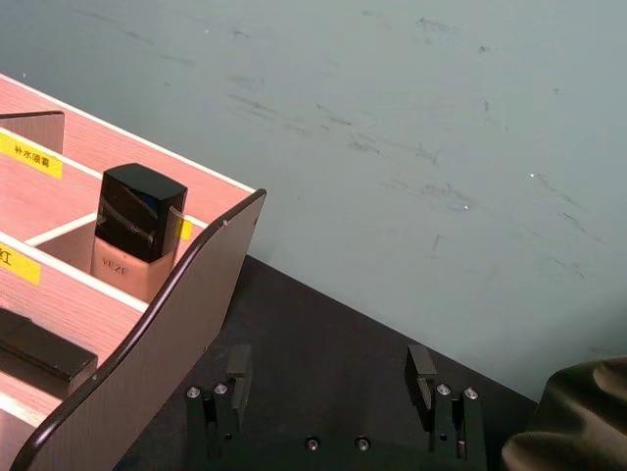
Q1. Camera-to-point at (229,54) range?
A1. 15.6 inches.

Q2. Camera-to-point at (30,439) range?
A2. 5.1 inches.

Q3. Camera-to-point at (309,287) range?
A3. 17.2 inches.

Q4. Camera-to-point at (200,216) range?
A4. 11.2 inches.

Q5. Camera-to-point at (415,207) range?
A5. 15.5 inches.

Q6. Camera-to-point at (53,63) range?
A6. 18.4 inches.

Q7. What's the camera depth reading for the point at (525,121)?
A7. 13.2 inches.

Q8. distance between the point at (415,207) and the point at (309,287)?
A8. 5.8 inches.

